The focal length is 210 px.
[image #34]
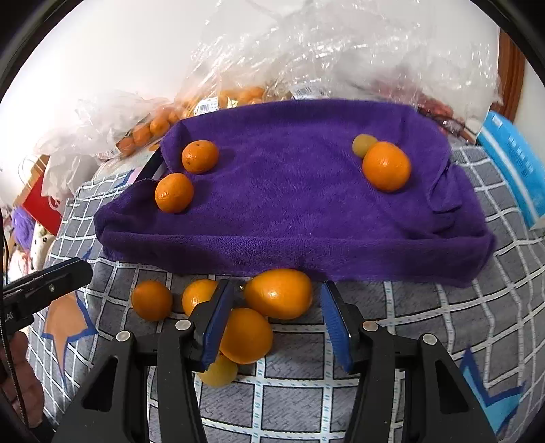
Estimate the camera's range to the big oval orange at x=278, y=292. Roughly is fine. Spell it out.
eleven centimetres
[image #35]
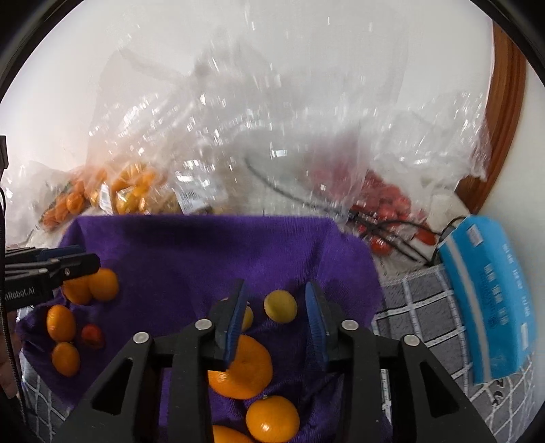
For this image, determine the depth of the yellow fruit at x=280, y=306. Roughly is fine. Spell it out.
fourteen centimetres
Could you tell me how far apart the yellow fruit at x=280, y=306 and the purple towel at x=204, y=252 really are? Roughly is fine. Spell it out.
nine centimetres
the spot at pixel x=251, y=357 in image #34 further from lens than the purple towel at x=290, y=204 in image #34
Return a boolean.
false
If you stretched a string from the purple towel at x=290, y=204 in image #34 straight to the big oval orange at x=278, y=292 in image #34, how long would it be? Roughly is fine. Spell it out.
eight centimetres
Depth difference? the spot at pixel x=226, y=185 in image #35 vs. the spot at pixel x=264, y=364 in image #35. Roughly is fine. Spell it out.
nine centimetres
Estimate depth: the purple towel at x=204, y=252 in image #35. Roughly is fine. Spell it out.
nineteen centimetres
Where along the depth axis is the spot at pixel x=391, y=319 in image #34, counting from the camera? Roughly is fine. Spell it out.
eleven centimetres
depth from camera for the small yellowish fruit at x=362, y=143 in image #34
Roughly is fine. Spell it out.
eighteen centimetres
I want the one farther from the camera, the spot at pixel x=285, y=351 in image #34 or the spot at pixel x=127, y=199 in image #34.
the spot at pixel x=127, y=199 in image #34
